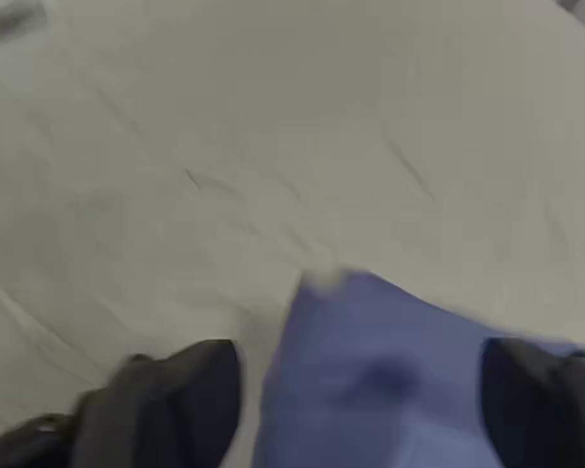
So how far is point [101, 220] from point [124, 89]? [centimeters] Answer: 10.5 cm
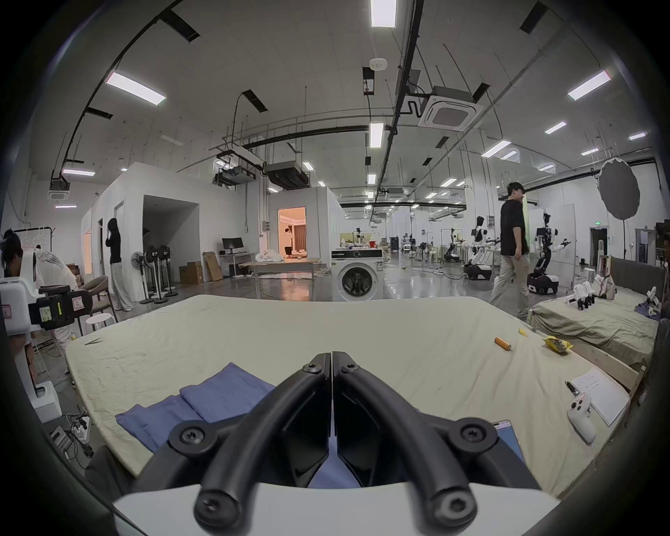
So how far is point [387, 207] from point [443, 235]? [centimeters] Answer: 275.4 cm
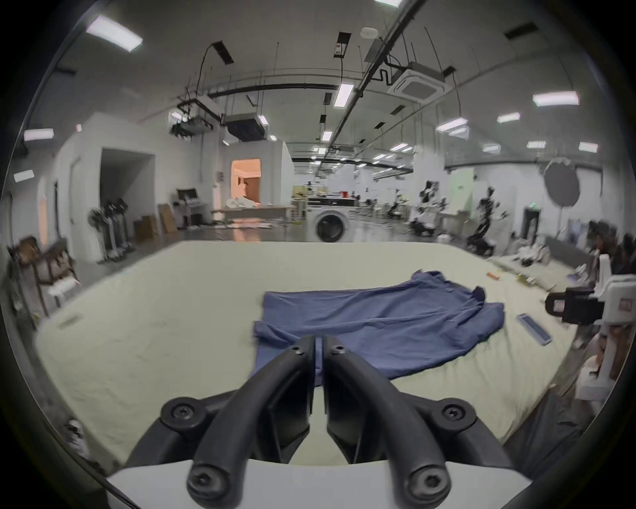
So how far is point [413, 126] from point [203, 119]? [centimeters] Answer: 817.4 cm
